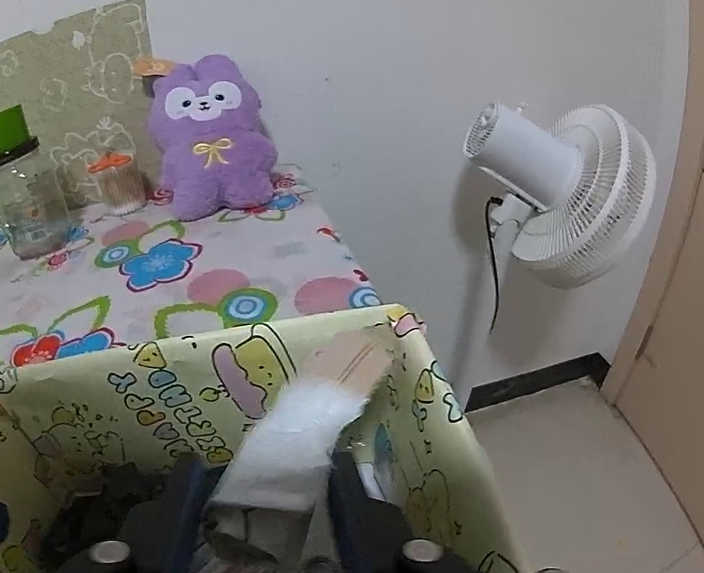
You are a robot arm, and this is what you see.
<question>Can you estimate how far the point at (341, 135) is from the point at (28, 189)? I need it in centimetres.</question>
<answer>43.2 centimetres</answer>
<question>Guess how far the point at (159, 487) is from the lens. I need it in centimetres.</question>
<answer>16.3 centimetres</answer>
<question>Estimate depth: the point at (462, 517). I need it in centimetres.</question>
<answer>11.8 centimetres</answer>
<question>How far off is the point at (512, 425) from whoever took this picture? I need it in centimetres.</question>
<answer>112.9 centimetres</answer>
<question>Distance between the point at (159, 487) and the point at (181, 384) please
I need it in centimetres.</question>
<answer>4.7 centimetres</answer>
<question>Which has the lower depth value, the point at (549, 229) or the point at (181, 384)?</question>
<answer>the point at (181, 384)</answer>
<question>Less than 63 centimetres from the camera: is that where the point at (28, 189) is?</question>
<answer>yep</answer>
